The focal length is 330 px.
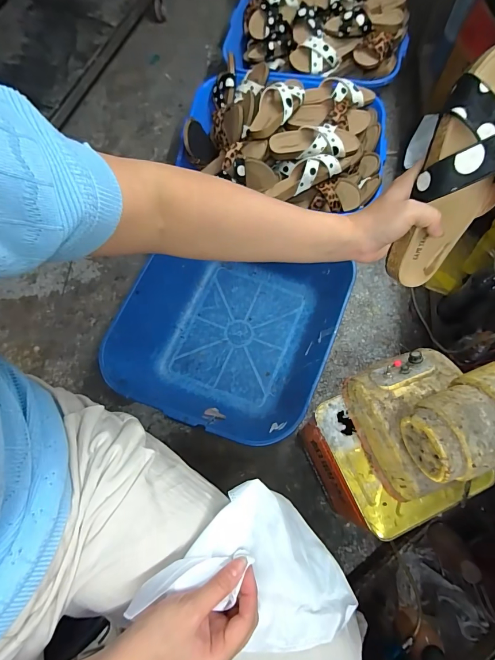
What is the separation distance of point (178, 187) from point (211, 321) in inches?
27.66

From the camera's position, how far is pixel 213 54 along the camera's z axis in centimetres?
157.4

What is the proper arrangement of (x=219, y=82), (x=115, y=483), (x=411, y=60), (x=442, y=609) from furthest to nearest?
(x=411, y=60)
(x=219, y=82)
(x=442, y=609)
(x=115, y=483)

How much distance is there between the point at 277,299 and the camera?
105.1 centimetres

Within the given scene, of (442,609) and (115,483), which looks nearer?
(115,483)

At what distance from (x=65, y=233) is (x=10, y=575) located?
28.6 centimetres

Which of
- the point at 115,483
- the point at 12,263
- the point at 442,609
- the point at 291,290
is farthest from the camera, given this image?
the point at 291,290

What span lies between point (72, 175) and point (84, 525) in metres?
0.329

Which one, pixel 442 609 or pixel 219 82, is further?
pixel 219 82

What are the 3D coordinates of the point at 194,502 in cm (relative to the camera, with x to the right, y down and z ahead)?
(-6.0, 20.5, 37.5)

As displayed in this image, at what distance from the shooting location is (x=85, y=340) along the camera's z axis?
3.420 feet

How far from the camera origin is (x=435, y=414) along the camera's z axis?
0.381 meters

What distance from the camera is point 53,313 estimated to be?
108.6 centimetres

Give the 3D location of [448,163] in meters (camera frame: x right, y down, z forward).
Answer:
(0.194, -0.155, 0.325)

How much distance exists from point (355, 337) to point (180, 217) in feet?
2.537

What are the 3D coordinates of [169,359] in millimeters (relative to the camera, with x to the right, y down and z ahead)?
(-217, 97, 981)

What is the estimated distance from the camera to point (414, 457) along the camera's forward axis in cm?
42.8

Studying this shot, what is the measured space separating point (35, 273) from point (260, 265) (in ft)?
2.388

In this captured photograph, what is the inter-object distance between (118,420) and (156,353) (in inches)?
20.98

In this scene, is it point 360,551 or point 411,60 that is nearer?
point 360,551

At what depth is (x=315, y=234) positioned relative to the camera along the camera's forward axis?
0.369 meters

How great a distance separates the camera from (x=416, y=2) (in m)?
1.354

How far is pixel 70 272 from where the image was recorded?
1.145 metres
